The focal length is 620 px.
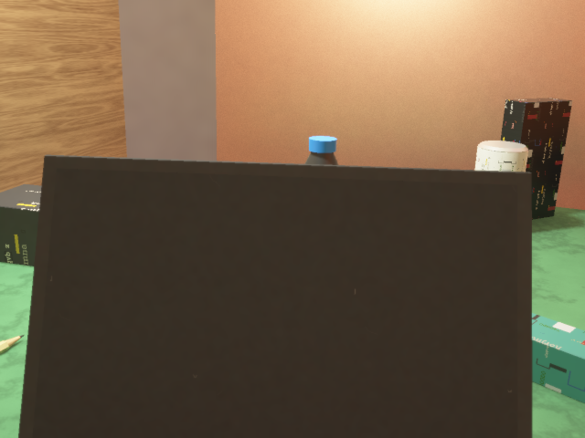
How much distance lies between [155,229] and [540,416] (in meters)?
0.309

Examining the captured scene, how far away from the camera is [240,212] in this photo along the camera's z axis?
390 millimetres

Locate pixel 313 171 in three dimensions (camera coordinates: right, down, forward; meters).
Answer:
(0.014, -0.031, 0.393)

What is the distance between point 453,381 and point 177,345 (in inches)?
6.71

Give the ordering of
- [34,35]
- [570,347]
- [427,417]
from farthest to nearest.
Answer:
1. [34,35]
2. [570,347]
3. [427,417]

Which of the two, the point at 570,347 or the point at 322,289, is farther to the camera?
the point at 570,347

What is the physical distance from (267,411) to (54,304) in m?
0.149

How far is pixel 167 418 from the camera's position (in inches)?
14.81

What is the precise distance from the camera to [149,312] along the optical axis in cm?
38.4

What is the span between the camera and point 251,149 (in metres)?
1.363

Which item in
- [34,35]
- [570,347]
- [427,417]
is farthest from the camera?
[34,35]

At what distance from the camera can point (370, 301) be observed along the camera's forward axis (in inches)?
15.00

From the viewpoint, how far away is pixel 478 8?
1.134m

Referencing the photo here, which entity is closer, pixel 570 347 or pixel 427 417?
pixel 427 417

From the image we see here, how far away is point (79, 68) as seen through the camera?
42.70 inches

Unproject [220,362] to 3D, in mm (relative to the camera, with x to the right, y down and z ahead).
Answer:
(-44, 89, 379)

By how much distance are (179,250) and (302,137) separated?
0.953m

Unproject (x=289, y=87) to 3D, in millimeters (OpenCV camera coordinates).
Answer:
(-7, -278, 1295)

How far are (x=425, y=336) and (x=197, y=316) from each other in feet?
0.462

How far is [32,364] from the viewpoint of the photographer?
0.383m

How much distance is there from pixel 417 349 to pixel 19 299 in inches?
16.71

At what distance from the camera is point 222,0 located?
4.234ft
